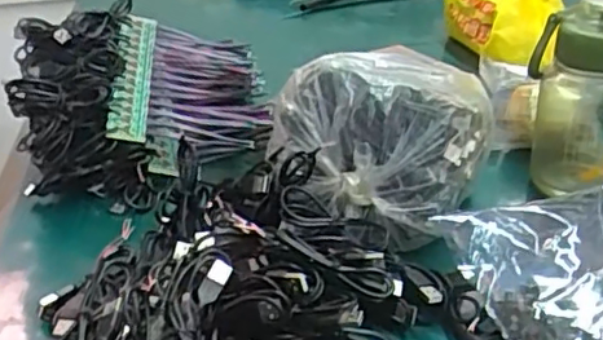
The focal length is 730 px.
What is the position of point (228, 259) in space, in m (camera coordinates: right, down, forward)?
(-0.048, 0.058, 0.483)

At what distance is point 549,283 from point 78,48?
459 mm

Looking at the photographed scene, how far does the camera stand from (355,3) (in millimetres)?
1163

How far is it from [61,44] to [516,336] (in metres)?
0.465

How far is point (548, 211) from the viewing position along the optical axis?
0.484m

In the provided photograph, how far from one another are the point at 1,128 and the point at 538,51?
113.5 centimetres

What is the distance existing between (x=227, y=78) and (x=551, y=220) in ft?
1.271

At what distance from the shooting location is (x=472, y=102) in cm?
56.3

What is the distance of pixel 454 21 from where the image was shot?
3.085 ft

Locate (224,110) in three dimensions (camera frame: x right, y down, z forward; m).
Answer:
(-0.077, -0.059, 0.733)

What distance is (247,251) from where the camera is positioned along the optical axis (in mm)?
493

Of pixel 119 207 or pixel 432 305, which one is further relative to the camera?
pixel 119 207

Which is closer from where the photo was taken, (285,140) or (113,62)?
(285,140)

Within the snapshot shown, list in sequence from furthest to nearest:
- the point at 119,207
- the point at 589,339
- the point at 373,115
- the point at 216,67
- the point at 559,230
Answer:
1. the point at 216,67
2. the point at 119,207
3. the point at 373,115
4. the point at 559,230
5. the point at 589,339

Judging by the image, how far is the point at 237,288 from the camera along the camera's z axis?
18.32 inches

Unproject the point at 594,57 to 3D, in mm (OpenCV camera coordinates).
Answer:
(232, -89, 567)

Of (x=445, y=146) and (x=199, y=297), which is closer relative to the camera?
(x=199, y=297)

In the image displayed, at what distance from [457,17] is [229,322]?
0.603m

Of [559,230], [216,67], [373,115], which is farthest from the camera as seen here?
[216,67]

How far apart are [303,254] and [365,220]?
2.90 inches

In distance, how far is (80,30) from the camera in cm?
66.5

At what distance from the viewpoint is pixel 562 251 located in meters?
0.461

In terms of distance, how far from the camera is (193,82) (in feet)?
2.466
